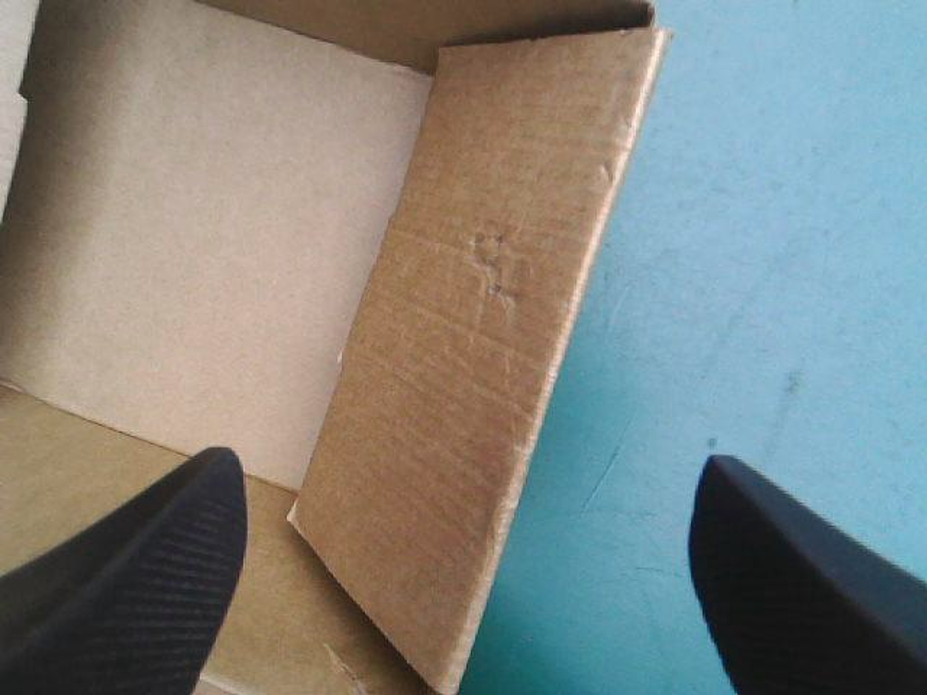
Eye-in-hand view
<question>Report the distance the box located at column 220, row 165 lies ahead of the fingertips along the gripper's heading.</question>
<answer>Approximately 19.6 centimetres</answer>
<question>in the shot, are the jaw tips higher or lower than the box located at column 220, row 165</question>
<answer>Lower</answer>
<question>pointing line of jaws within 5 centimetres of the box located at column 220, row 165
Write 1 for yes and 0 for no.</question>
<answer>0</answer>
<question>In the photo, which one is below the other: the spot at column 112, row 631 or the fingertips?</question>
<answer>The spot at column 112, row 631</answer>
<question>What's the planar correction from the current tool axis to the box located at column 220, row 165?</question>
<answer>Left by 10.2 centimetres, up by 2.5 centimetres</answer>
